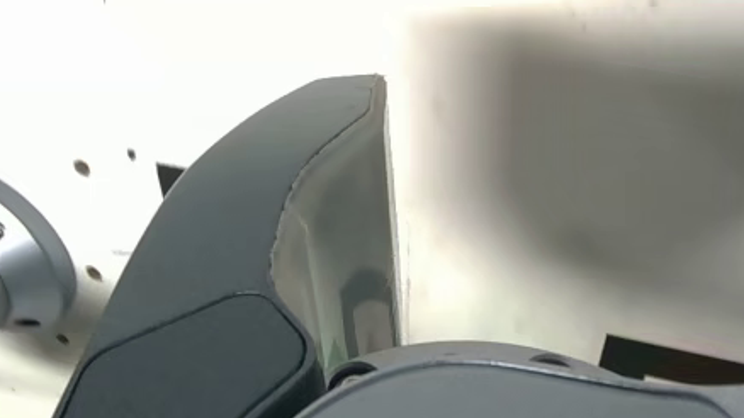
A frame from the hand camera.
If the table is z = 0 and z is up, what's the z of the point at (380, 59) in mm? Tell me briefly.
It's 0 millimetres up.
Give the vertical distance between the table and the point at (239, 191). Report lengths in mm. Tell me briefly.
It's 135 millimetres up.
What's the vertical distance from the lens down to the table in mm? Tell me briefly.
The camera is at 198 millimetres.
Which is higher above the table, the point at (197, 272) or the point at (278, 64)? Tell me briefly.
The point at (197, 272) is higher.
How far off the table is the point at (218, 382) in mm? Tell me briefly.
It's 161 millimetres up.
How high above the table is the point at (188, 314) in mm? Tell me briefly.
It's 154 millimetres up.
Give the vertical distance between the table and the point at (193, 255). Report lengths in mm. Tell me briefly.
It's 146 millimetres up.
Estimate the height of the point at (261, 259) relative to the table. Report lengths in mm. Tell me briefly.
Its height is 145 millimetres.
